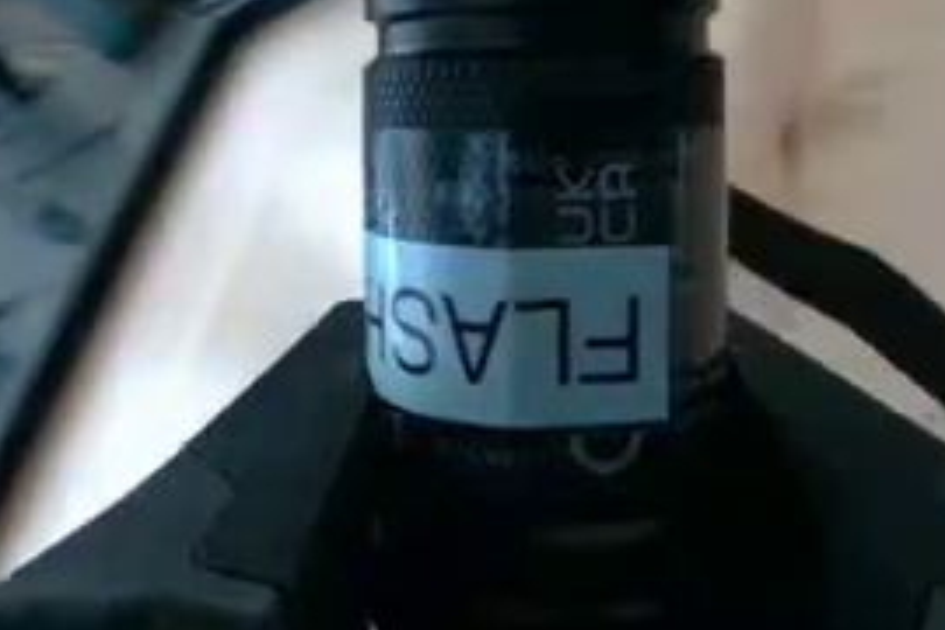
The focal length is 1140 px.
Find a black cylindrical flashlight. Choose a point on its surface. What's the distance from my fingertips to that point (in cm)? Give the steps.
Where the fingertips would meet: at (543, 353), depth ≈ 11.0 cm
Black cylindrical flashlight: at (544, 299), depth ≈ 7.8 cm
Ahead = object depth − fingertip depth = 7.8 − 11.0 = -3.2 cm
Right of the fingertips ≈ -0.3 cm
Down from the fingertips ≈ -0.9 cm
Distance = √(ahead² + right² + down²) = √((-3.2)² + (-0.3)² + (-0.9)²) = 3.3 cm
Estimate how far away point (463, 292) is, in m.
0.079
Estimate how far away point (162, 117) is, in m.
0.671
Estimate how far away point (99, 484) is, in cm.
48.6
